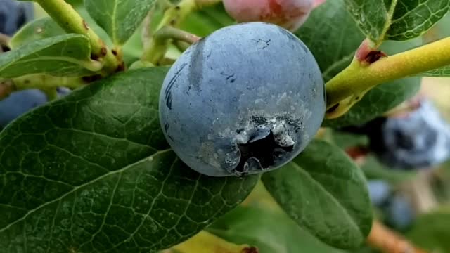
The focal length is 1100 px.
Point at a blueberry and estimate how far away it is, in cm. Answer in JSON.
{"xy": [242, 100], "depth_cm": 10.3}
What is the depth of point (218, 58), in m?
0.105
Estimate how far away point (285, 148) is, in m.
0.106
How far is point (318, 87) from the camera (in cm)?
10.7
